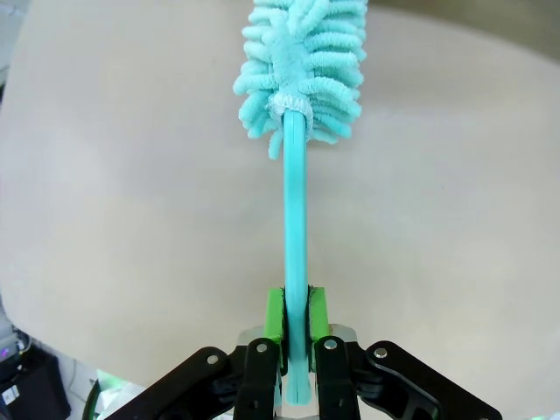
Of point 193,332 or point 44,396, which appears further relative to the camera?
point 44,396

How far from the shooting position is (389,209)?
0.816ft

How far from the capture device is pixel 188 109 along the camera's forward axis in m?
0.258

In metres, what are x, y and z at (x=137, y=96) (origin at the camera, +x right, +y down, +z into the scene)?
(-0.138, -0.112, 0.263)

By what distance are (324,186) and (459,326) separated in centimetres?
18.1

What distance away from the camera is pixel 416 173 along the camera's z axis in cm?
24.3

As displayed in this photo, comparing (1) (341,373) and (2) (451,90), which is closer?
(1) (341,373)

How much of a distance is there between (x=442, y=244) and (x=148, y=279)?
10.56 inches

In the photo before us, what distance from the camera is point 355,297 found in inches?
10.21

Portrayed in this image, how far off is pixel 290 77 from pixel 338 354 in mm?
111

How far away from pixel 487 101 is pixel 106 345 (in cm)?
45.8

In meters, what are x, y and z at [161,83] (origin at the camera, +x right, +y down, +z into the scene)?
(-0.113, -0.121, 0.259)

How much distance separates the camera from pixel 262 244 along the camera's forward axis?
264mm

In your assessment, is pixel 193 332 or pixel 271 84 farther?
pixel 193 332

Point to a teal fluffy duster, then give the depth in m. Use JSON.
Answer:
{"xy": [302, 61], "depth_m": 0.130}

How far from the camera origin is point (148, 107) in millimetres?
262

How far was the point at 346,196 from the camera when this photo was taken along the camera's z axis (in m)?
0.252

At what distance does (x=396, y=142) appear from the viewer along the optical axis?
0.242m
